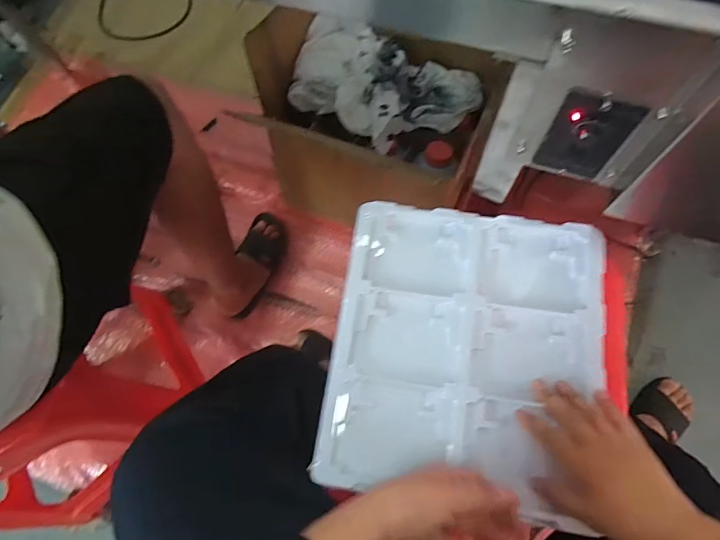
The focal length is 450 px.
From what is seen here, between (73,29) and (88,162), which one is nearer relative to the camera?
(88,162)

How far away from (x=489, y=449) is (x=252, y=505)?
0.238 meters

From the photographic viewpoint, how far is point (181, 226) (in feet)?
2.580

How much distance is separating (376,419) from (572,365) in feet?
0.709

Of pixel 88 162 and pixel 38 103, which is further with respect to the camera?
pixel 38 103

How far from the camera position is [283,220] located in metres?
1.091

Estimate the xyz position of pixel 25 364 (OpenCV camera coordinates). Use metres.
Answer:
(-0.348, 0.098, 0.455)

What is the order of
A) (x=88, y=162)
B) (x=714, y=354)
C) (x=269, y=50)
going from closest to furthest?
(x=88, y=162)
(x=269, y=50)
(x=714, y=354)

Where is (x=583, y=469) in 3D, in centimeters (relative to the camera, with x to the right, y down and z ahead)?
(20.2, 18.1, 40.5)

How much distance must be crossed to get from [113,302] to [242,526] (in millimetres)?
367

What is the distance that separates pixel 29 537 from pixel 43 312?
979 millimetres

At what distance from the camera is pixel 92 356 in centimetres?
102.0

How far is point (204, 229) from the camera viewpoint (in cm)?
83.2

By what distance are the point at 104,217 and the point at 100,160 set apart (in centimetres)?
8.3

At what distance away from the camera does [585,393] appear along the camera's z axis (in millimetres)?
464

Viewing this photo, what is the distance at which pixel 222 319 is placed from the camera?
100.4cm

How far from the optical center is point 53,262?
48.7 cm

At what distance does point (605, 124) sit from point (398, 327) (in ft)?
0.900

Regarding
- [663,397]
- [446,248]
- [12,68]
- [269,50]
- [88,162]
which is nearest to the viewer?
[446,248]

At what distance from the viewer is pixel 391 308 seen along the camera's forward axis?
1.667 ft

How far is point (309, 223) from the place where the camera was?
3.495ft

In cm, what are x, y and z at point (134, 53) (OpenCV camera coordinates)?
(-73.6, -70.6, 144.5)

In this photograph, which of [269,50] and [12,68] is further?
[12,68]
